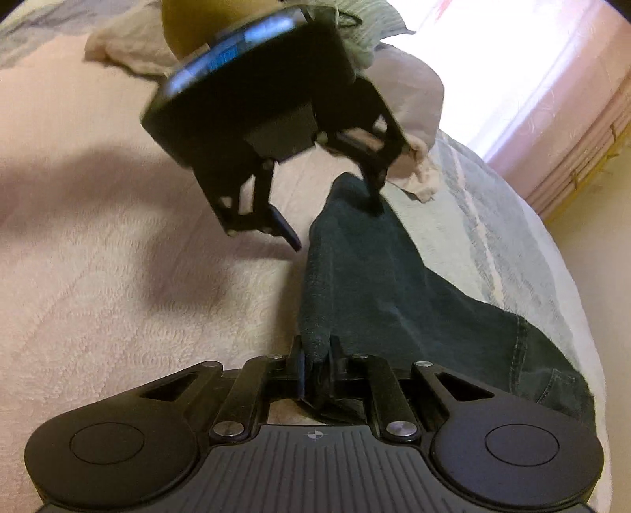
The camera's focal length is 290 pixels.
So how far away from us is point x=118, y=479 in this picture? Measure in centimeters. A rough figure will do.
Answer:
~4 cm
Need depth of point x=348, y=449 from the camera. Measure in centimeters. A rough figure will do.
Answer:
~5 cm
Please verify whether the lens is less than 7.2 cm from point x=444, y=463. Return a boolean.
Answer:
True
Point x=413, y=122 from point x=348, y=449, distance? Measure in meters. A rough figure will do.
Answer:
~0.43 m
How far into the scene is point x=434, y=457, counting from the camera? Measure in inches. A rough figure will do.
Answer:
~2 in
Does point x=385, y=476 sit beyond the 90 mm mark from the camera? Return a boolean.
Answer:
False
